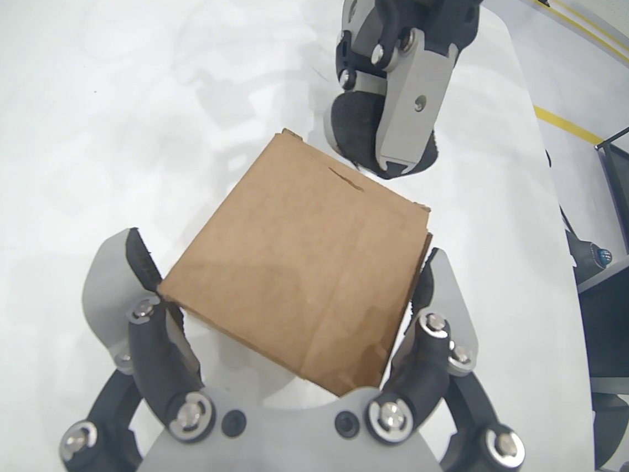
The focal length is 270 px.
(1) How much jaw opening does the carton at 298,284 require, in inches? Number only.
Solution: 3.2
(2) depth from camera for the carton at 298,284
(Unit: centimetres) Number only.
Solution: 9.2
